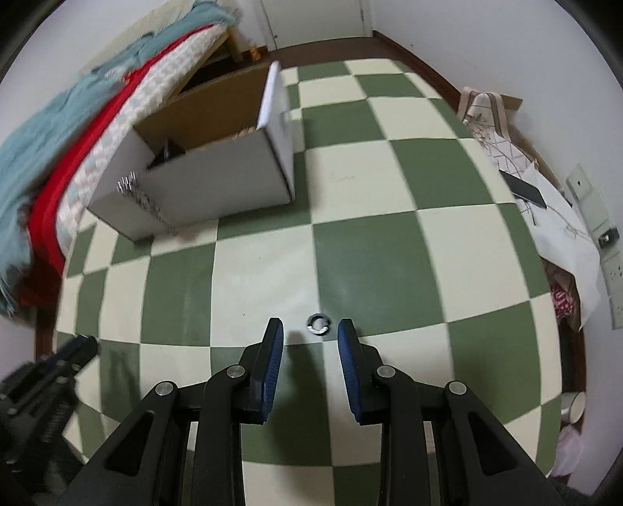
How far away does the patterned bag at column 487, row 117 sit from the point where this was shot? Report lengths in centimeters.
43.5
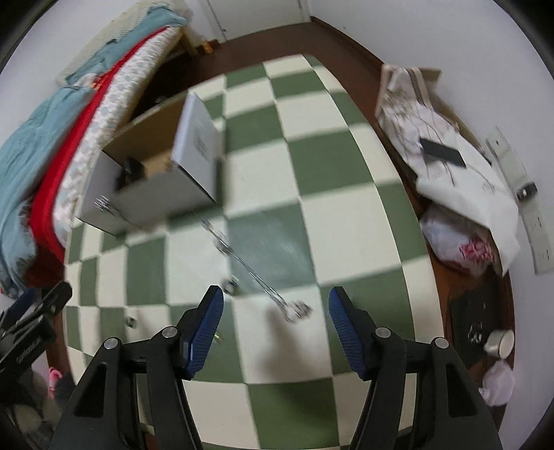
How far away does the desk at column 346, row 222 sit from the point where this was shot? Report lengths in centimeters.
18.4
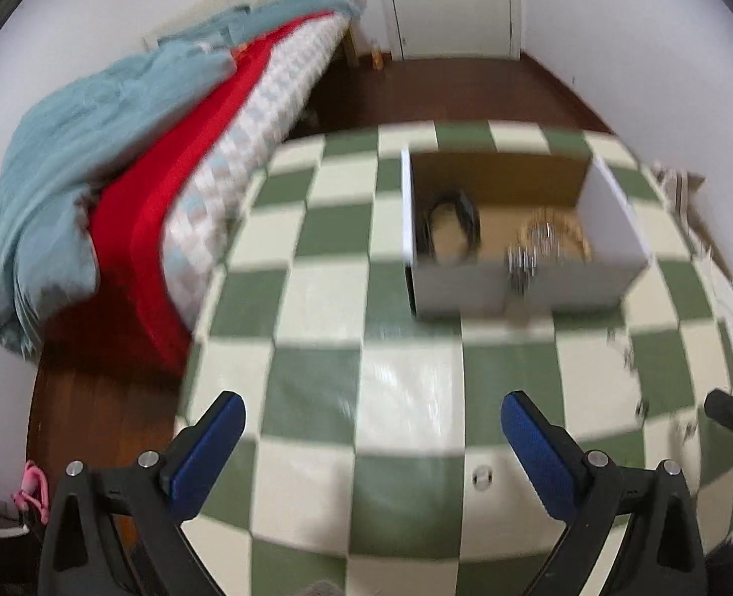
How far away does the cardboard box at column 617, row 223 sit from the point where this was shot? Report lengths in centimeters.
18.3
